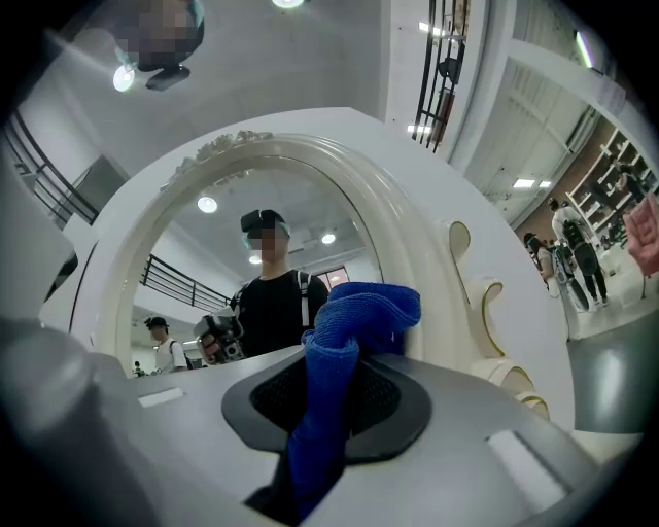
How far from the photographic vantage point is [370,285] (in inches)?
4.04

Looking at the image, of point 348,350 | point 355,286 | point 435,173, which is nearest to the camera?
point 348,350

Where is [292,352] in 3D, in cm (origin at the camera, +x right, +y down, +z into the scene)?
(-2.3, 5.4, 8.9)

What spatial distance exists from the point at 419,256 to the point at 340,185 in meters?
0.138

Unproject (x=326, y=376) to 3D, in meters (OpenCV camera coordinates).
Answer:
(-0.001, 0.061, 0.076)

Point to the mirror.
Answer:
(238, 258)

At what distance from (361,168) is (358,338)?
0.591 ft

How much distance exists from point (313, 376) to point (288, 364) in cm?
1.7

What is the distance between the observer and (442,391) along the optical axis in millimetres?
43

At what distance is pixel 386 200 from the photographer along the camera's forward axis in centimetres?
14.6

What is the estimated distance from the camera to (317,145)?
0.204 metres

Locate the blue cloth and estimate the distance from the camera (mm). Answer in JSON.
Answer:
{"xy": [340, 341], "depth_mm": 84}

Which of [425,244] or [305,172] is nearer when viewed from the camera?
[425,244]

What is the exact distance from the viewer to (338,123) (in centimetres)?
39.5

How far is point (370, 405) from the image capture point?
0.227 ft

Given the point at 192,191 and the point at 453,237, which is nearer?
the point at 453,237

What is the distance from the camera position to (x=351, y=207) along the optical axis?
183 mm

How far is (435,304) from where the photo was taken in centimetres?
9.5

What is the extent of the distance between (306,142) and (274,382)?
300mm
